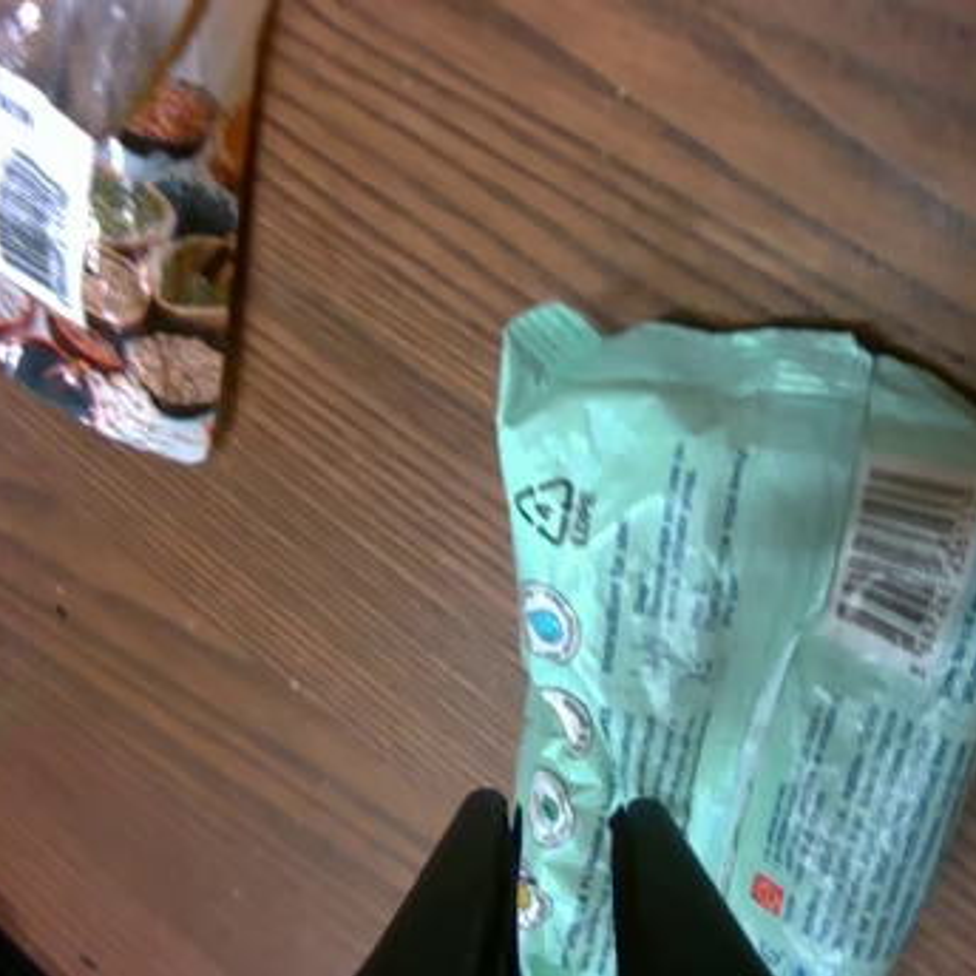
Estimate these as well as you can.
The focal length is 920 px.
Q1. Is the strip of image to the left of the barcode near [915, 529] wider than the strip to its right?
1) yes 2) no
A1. 1

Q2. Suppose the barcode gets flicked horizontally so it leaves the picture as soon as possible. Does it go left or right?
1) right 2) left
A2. 1

